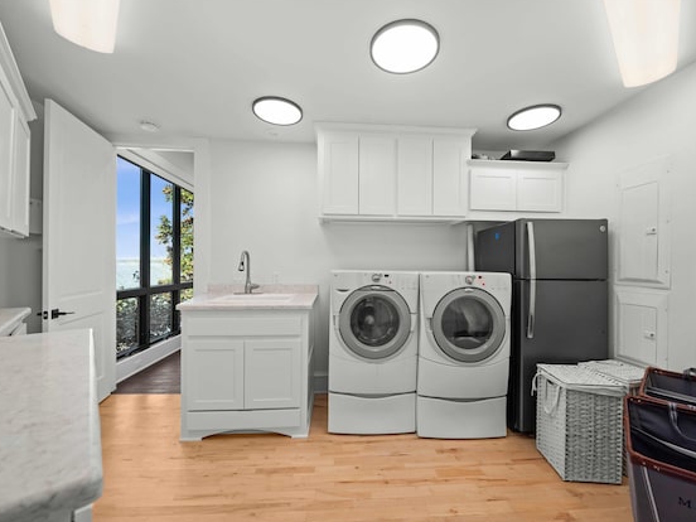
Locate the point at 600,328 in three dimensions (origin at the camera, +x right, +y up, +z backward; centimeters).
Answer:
(175, -47, -217)

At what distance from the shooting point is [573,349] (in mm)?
2161

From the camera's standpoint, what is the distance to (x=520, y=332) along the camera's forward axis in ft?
7.25

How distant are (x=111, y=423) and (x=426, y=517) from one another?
2264 millimetres

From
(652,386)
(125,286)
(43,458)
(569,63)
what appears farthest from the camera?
(125,286)

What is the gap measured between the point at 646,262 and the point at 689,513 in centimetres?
148

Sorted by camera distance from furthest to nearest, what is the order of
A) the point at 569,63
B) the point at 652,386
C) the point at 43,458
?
the point at 569,63, the point at 652,386, the point at 43,458

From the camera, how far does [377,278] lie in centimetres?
227

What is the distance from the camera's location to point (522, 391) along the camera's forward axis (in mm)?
2186

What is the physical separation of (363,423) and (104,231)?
261cm

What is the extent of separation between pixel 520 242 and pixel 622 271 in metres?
0.71

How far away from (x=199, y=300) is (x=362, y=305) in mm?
1174

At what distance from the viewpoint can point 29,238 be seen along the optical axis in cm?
242

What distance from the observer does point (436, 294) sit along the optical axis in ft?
7.37

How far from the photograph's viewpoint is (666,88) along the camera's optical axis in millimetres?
1888

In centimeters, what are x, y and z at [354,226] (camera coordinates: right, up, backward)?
(7, 32, -307)

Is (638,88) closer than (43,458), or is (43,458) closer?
(43,458)

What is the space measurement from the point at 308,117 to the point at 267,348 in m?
1.74

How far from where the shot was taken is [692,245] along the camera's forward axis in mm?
1730

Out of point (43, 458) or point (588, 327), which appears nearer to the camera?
point (43, 458)

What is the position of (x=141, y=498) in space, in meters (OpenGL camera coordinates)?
(-1.03, -1.19, -1.70)

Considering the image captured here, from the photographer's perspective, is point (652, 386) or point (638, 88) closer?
point (652, 386)

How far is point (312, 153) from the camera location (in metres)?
3.07
